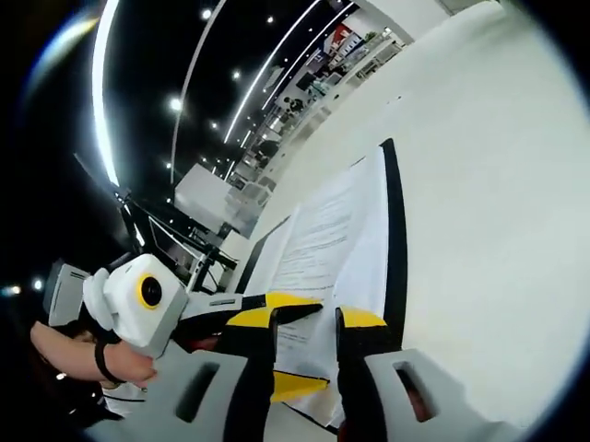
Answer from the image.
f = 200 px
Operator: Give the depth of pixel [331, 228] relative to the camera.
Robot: Around 22.4 cm
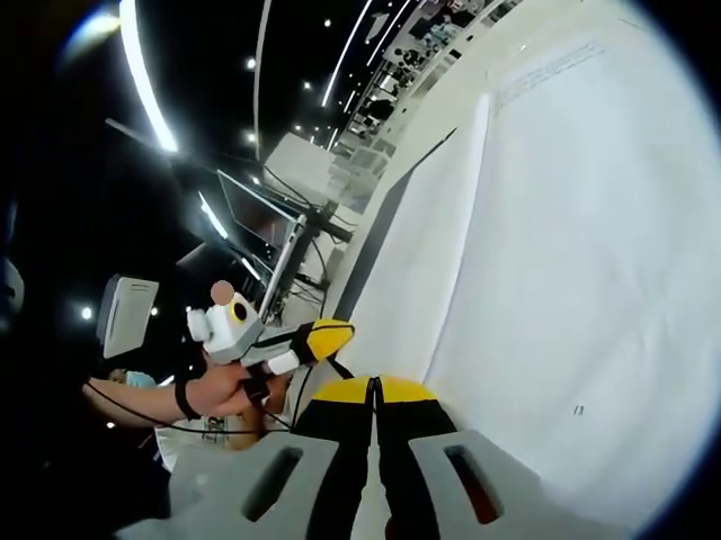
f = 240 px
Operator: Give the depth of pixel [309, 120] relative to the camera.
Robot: Around 417.5 cm
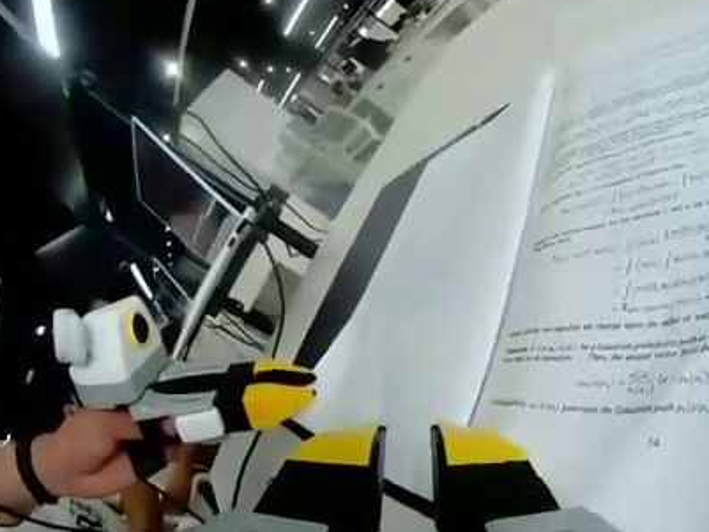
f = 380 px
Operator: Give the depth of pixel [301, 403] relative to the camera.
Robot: Around 24.3 cm
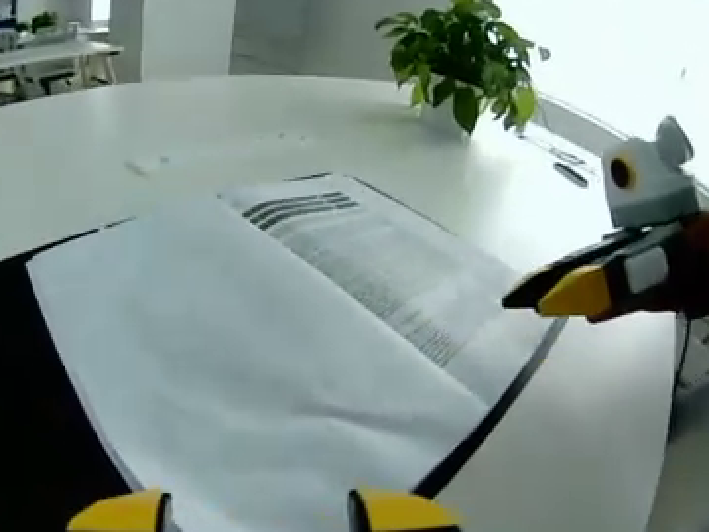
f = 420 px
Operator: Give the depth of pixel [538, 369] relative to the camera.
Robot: Around 29.3 cm
